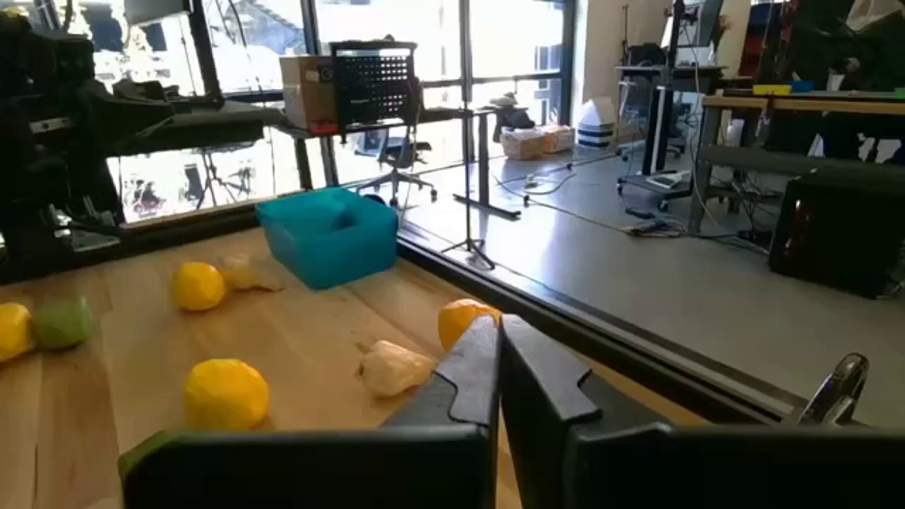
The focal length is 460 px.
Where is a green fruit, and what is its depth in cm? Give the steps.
Position in the image: (64, 320)
Opposite edges: (58, 301), (67, 347)
Size in the image = √((67 − 58)² + (347 − 301)²) = 47 px
Physical size ≈ 4.4 cm
Depth = focal length × physical size / size in the image = 460 × 4.4 / 47 = 43.1 cm
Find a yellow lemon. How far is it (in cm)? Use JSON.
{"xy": [228, 393], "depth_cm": 29.9}
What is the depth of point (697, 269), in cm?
257.6
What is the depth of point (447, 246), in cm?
293.4
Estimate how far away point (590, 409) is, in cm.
6.2
